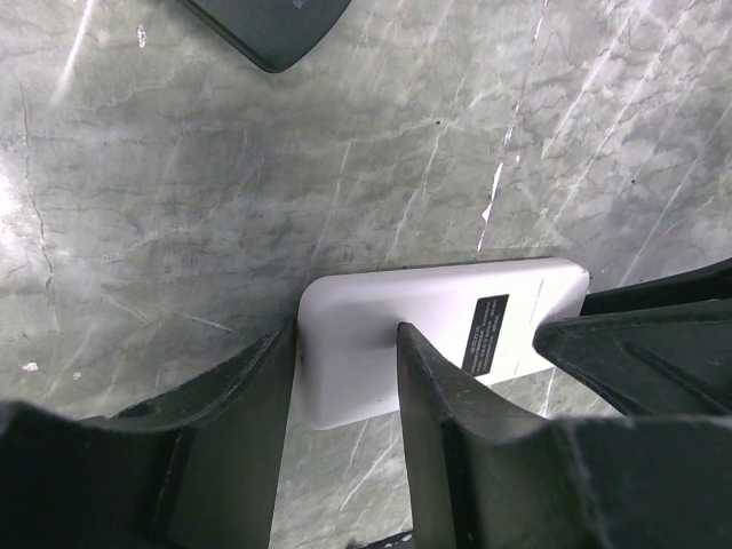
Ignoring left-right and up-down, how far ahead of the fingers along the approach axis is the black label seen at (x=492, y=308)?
19 mm
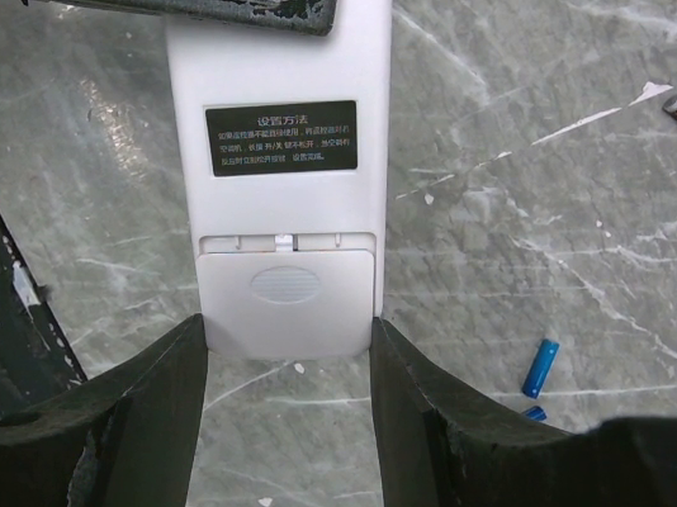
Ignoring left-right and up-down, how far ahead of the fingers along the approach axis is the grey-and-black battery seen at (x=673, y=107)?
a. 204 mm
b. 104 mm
a.
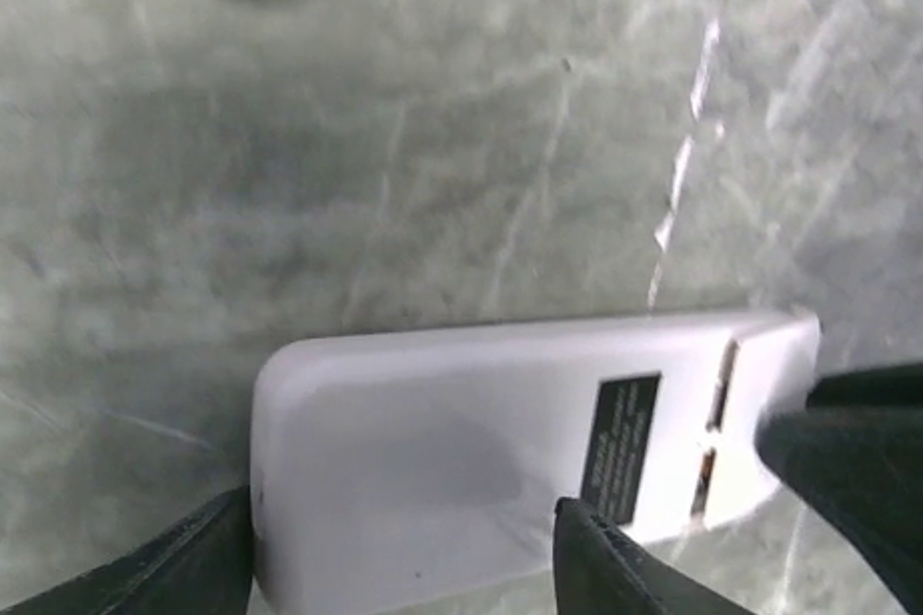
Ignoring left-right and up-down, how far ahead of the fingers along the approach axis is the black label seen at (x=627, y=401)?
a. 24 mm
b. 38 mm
a.
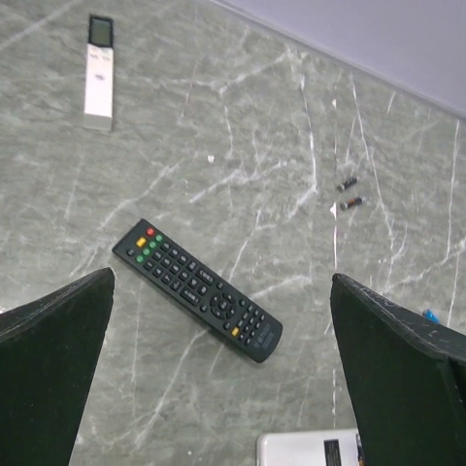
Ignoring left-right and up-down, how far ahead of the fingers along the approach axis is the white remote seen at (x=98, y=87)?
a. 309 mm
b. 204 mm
a.
